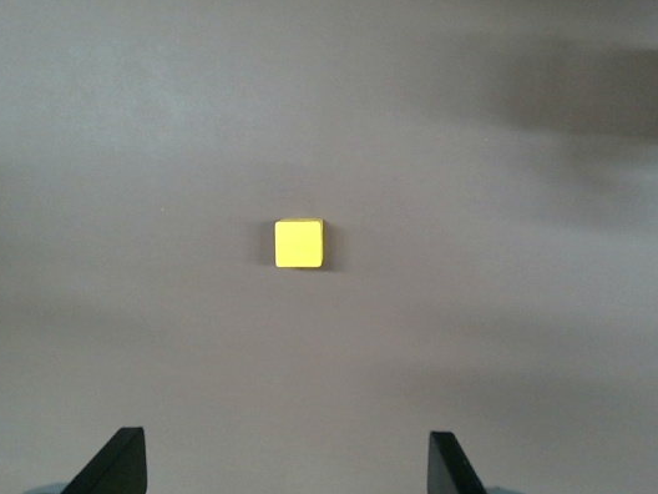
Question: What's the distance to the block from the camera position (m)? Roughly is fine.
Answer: 0.53

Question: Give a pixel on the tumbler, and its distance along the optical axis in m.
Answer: not found

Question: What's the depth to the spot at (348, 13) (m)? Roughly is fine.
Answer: 0.53

